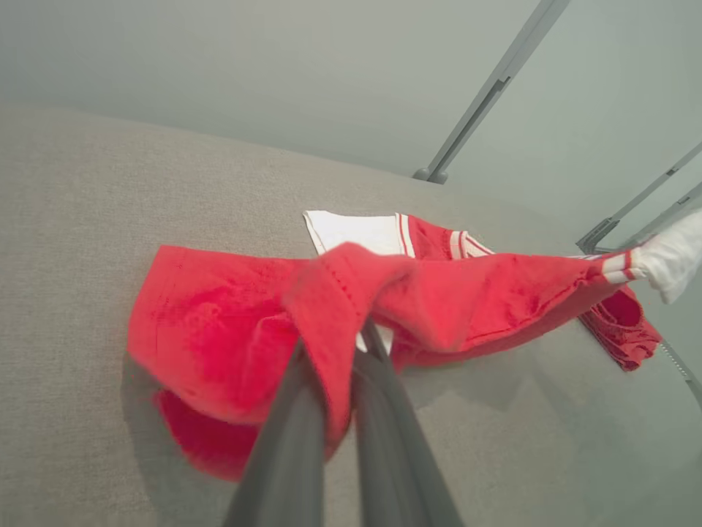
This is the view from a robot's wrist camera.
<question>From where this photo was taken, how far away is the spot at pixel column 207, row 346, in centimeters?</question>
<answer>Somewhere near 22 centimeters.</answer>
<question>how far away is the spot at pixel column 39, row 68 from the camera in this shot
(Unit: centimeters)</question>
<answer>Around 49 centimeters.</answer>
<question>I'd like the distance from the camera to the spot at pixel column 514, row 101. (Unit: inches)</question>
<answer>I'd estimate 32 inches.</answer>
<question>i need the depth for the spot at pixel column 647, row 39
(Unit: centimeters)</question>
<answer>I'd estimate 77 centimeters.</answer>
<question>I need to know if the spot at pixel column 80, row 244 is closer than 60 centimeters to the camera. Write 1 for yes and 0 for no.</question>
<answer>1</answer>
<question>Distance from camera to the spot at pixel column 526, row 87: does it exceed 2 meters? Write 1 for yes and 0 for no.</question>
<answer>0</answer>
